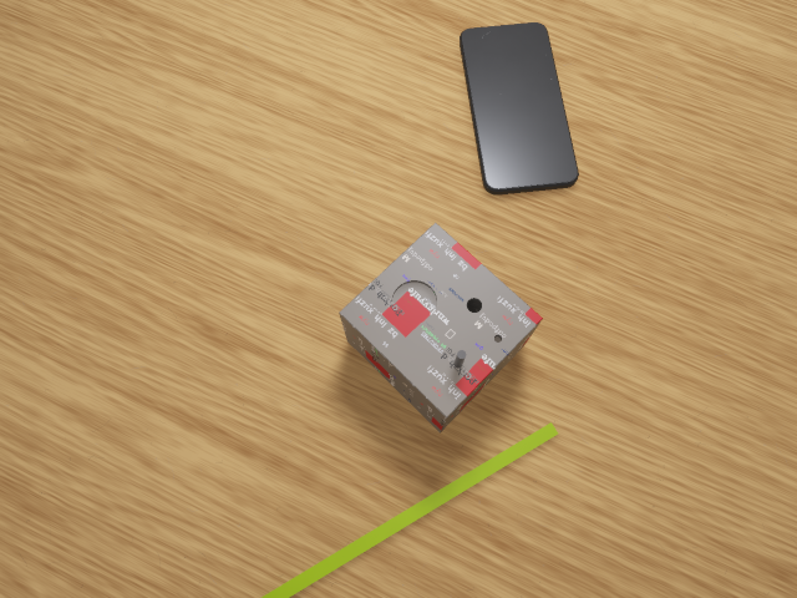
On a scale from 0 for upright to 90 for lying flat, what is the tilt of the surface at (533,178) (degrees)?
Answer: 89°
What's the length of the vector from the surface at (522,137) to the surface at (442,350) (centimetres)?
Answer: 20.3 centimetres
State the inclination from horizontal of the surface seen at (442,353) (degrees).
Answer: 0°
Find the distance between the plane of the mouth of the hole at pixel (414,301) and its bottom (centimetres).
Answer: 0.3 centimetres
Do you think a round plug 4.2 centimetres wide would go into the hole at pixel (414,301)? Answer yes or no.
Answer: no
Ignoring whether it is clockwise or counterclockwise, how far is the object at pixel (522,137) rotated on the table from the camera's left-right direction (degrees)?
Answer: 84°
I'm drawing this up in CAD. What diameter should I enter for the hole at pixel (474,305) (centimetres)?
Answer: 0.9 centimetres
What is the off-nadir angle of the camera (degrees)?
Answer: 18°
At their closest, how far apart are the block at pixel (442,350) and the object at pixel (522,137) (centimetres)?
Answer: 7.1 centimetres
